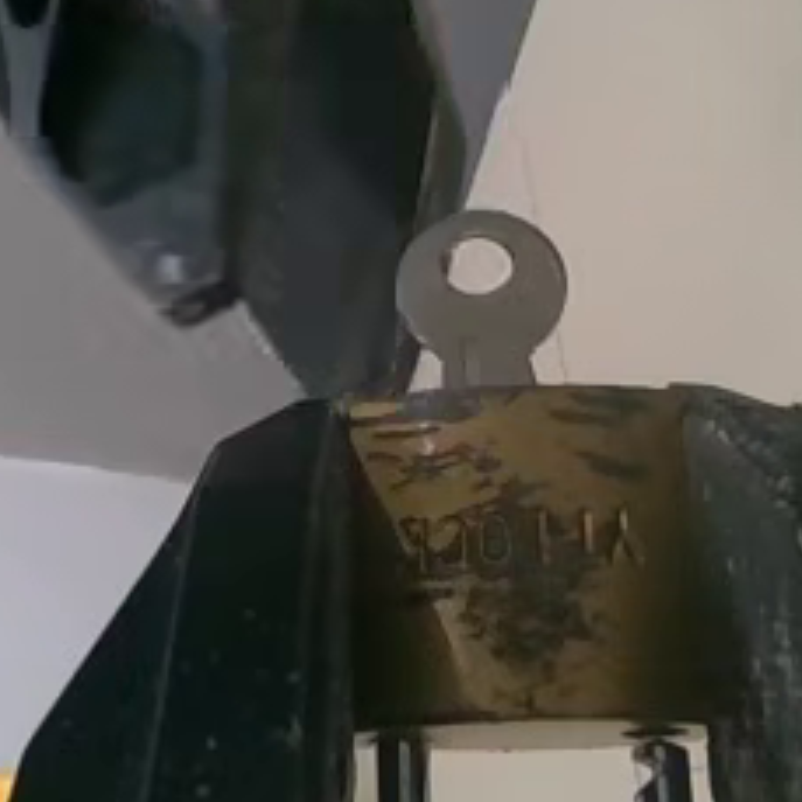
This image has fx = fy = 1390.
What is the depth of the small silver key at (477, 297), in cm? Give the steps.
Real size ~ 1.3 cm
Edges: (397, 297), (565, 297)
Size in pixels = 565 - 397 = 168 px
Depth = focal length * real size / size in pixels = 1390 * 1.3 / 168 = 10.8 cm
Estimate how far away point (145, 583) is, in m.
0.080
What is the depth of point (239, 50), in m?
0.089
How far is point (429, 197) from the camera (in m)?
0.110
